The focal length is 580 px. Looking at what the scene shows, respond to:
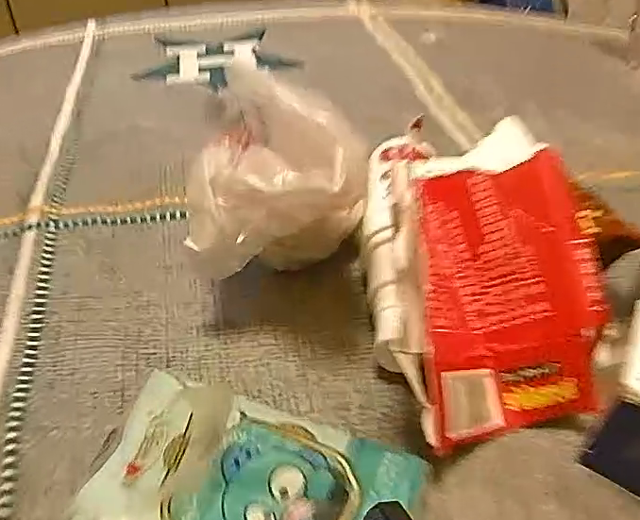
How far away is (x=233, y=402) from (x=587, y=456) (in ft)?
0.35

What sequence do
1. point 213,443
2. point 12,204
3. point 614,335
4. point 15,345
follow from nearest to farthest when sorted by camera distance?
point 213,443 < point 15,345 < point 614,335 < point 12,204

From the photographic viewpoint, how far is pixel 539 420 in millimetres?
154

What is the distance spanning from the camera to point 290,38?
1.265 feet

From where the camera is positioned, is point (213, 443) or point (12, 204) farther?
point (12, 204)

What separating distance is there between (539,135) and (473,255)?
0.17 metres

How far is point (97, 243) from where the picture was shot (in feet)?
0.71

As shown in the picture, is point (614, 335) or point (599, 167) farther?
point (599, 167)

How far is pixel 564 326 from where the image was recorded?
157 millimetres

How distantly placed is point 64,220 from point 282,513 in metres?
0.16

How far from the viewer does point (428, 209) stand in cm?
17.3

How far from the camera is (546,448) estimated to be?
0.16 m

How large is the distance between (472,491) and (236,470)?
6.8 cm

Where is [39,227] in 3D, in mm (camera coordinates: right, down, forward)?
(-115, -16, 222)

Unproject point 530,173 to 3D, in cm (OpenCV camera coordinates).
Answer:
(6.6, -2.8, 17.1)

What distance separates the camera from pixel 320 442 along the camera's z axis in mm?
135

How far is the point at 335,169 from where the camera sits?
0.15 meters
